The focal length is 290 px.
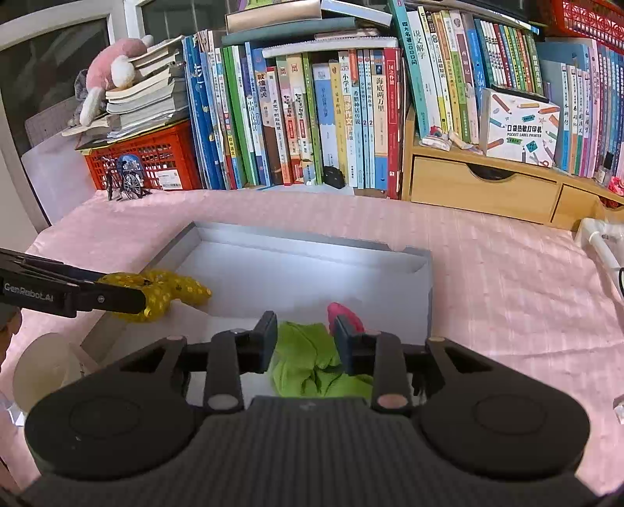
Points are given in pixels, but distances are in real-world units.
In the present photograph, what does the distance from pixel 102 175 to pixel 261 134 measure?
475 mm

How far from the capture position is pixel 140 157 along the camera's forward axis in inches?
20.36

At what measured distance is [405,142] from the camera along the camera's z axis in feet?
1.248

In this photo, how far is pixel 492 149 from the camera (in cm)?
33.8

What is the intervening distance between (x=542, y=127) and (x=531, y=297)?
0.798 feet

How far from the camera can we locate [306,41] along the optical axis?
0.363m

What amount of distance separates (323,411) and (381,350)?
34 millimetres

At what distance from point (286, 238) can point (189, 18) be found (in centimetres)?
77.7

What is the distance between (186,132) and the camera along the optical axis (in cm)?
46.7

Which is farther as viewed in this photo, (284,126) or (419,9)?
(284,126)

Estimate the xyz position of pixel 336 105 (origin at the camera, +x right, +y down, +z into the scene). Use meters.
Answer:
(0.044, -0.227, 0.423)

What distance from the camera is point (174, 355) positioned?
0.243ft

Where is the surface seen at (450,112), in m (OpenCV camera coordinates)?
(0.222, -0.212, 0.382)

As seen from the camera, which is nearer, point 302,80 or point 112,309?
point 112,309

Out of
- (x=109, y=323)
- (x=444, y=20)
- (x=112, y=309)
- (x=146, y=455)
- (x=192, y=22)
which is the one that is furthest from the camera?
(x=192, y=22)

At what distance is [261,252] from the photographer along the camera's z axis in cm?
35.1

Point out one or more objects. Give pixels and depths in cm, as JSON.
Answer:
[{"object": "green scrunchie", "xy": [312, 362], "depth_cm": 18.0}]

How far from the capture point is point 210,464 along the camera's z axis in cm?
3.7
